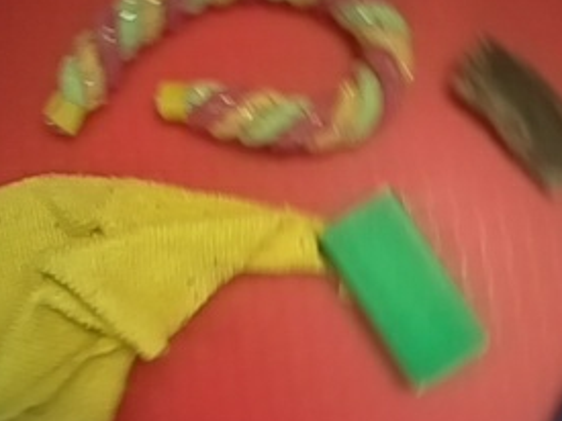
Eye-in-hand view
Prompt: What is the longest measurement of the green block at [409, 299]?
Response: About 5.9 cm

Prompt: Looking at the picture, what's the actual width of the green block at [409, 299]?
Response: About 2.8 cm

